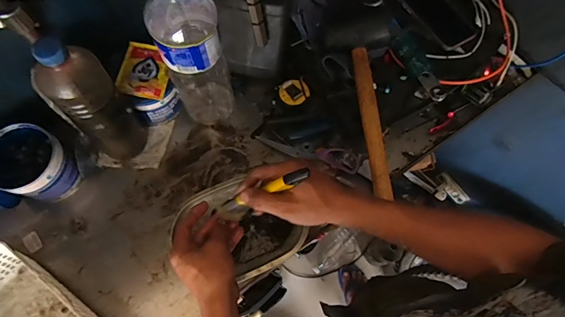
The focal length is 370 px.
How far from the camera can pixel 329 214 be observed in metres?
0.44

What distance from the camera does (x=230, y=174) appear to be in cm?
64.6

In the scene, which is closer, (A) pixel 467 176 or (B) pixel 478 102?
(B) pixel 478 102

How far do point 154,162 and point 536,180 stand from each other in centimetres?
85.2

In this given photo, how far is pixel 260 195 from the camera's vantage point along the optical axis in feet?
1.51

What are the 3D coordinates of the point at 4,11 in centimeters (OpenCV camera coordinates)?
(-32.0, -17.0, 44.1)

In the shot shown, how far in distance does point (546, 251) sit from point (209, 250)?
385 mm

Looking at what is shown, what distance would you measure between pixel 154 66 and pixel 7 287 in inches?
15.90

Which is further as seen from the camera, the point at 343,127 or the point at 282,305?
the point at 282,305

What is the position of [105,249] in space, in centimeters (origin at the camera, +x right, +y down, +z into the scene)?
(-28.0, 14.5, 60.3)

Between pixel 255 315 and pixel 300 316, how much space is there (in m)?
0.58

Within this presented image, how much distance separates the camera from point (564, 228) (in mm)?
871

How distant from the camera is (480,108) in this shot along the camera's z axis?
66.7cm

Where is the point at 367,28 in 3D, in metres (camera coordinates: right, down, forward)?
(0.139, -0.211, 0.592)

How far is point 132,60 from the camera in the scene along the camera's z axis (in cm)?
60.9

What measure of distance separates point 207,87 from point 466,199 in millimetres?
909

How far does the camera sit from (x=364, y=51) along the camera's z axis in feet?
2.02

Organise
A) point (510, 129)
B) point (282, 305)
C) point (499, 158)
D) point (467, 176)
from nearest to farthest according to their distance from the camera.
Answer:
point (510, 129) → point (499, 158) → point (467, 176) → point (282, 305)

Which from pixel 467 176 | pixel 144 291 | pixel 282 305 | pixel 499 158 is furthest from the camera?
pixel 282 305

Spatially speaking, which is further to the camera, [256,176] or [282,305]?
[282,305]

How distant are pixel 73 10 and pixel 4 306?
0.44 metres

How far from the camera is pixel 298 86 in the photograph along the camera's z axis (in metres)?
0.68

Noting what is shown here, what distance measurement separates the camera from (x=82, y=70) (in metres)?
0.45
